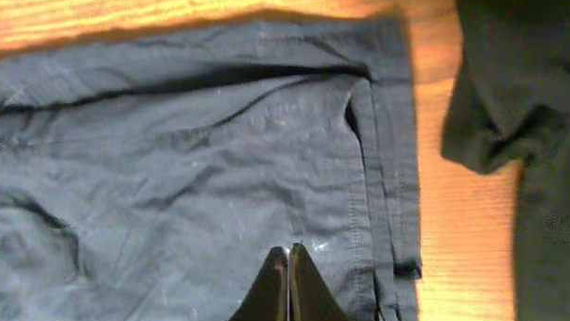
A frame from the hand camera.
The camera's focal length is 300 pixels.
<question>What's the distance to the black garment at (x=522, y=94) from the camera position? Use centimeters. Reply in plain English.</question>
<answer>Looking through the camera, the black garment at (x=522, y=94) is about 16.0 centimeters away.</answer>
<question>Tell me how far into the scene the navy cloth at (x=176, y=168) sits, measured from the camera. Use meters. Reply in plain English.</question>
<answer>The distance from the camera to the navy cloth at (x=176, y=168) is 0.240 meters.</answer>
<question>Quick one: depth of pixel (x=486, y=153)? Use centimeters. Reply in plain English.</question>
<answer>Pixel (x=486, y=153) is at a depth of 17.3 centimeters.</answer>
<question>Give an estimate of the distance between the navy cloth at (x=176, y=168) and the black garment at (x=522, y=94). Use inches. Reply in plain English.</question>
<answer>Taking depth into account, the navy cloth at (x=176, y=168) and the black garment at (x=522, y=94) are 9.1 inches apart.</answer>
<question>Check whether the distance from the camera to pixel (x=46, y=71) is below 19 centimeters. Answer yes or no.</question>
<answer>No.</answer>
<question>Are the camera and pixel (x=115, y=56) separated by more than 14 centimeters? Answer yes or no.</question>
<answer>Yes.</answer>
